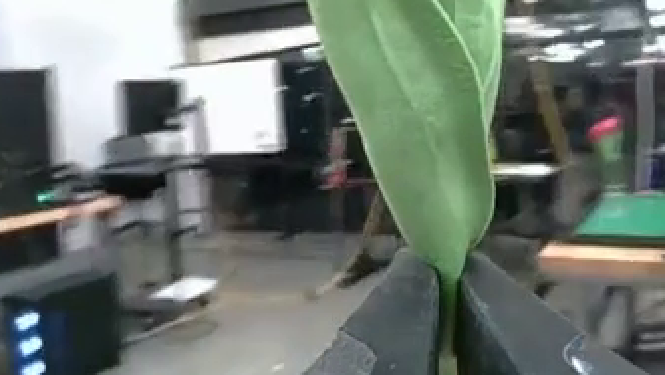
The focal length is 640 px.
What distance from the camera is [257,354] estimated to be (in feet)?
11.523

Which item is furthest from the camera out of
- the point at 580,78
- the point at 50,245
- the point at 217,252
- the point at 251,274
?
the point at 217,252

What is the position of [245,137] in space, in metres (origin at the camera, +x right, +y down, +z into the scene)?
(-0.704, -0.410, 5.347)

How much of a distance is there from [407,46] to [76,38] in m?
5.275

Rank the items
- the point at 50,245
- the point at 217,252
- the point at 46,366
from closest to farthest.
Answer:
the point at 46,366
the point at 50,245
the point at 217,252

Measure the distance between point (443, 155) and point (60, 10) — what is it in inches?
207.05

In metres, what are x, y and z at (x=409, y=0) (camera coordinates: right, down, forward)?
(0.011, -0.027, 0.090)

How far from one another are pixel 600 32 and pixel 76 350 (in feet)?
12.796

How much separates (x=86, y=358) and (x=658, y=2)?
418.9 centimetres

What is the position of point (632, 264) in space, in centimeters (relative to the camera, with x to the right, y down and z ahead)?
(75.4, 19.5, 156.3)

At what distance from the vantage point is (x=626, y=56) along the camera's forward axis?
4.375 metres

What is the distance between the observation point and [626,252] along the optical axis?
163.2 cm

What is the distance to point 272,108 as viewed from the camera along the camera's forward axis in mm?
5222

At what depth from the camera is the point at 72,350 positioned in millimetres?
3287

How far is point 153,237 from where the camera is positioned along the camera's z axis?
5502 millimetres

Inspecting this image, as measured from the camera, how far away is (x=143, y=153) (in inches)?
167.26

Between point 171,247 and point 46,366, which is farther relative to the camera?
point 171,247

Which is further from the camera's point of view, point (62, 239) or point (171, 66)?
point (171, 66)

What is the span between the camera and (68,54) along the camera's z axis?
483.9 cm

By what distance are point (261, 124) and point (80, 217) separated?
1971mm

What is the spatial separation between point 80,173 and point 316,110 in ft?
6.250

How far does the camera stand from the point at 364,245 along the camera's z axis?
5.039 meters

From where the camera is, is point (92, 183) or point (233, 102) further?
point (233, 102)
